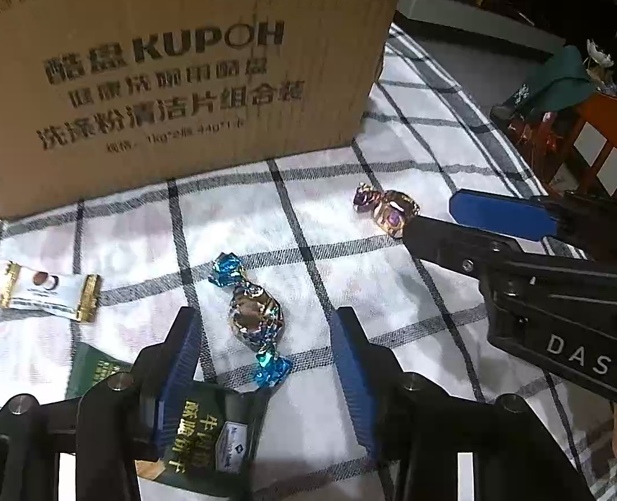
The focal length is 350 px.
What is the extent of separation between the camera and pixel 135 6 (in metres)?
0.094

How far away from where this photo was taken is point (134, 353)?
0.140m

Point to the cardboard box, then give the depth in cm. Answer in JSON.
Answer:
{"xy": [154, 54], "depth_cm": 11.6}

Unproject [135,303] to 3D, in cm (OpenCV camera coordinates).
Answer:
(-8.1, 2.6, 15.2)

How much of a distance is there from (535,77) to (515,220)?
37.7cm

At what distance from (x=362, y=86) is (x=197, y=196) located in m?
0.112

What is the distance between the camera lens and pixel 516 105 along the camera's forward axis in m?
0.407

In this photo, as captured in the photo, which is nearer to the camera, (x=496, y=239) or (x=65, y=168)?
(x=496, y=239)

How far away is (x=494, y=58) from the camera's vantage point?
2.157 metres

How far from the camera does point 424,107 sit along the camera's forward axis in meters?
0.273

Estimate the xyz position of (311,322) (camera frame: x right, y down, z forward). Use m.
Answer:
(0.002, 0.034, 0.164)

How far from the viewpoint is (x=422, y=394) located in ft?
0.253

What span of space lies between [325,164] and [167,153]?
0.097 metres

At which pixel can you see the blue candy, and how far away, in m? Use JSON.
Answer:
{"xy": [252, 318], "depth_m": 0.145}

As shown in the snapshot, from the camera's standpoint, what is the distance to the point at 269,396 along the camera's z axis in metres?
0.143

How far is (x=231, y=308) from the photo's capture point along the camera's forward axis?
0.147 m

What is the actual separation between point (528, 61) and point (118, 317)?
3.521 meters

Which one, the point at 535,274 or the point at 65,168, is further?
the point at 65,168

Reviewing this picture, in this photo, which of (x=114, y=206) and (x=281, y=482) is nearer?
(x=281, y=482)
